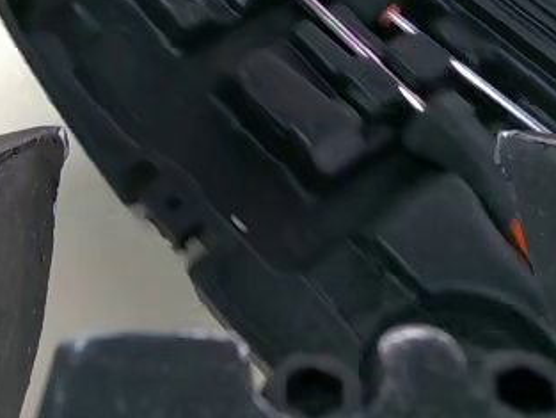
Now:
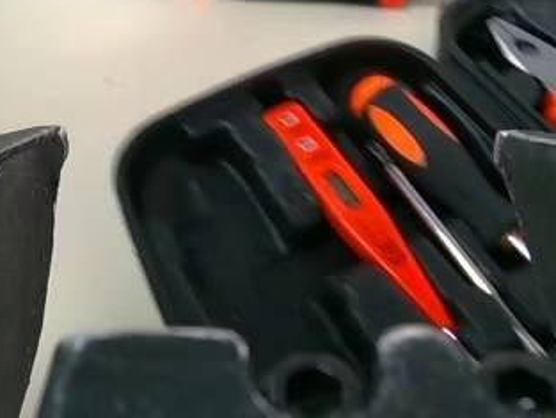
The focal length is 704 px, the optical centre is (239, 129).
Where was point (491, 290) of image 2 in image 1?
[374, 59]
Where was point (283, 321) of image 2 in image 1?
[183, 117]
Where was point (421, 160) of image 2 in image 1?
out of view
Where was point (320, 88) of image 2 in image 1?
out of view
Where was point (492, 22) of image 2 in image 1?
out of view
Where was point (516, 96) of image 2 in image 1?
out of view
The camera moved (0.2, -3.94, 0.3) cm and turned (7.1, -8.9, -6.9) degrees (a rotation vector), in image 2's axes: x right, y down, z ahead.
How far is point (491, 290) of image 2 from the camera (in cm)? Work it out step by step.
Same point in image 1: (374, 59)
Lens distortion: small
With the camera's turn undone = (374, 59) rotated by (-7.1, 8.9, 6.9) degrees = (494, 169)
Disparity in y = 169 - 290 = -121 px
Pixels from centre = 169 - 129 = 40 px
Depth = (focal length × move down - pixels from centre × move ahead) / disparity = (704 × (-3.94) - 40 × 0.3) / (-121) = (-2773.76 - 12) / (-121) = -2785.76 / (-121) = 23.0 cm
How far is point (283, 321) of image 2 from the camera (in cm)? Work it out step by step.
Same point in image 1: (183, 117)
Lens distortion: small
With the camera's turn undone = (183, 117) rotated by (-7.1, 8.9, 6.9) degrees = (289, 204)
Disparity in y = 204 - 321 = -117 px
Pixels from centre = 204 - 129 = 75 px
Depth = (focal length × move down - pixels from centre × move ahead) / disparity = (704 × (-3.94) - 75 × 0.3) / (-117) = (-2773.76 - 22.5) / (-117) = -2796.26 / (-117) = 23.9 cm
